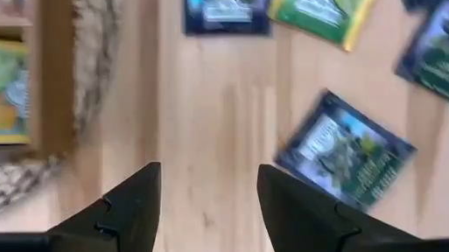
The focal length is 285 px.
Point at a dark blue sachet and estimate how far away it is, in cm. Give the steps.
Pixel: (342, 148)
Opposite edges: (300, 126), (390, 185)
Size in pixels = sqrt((390 - 300)**2 + (185 - 126)**2) = 108 px
Real size ~ 7.8 cm
Distance from the camera = focal length * real size / size in pixels = 285 * 7.8 / 108 = 20.6 cm
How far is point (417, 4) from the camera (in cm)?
20.1
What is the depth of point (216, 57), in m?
0.212
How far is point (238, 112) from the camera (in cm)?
21.2
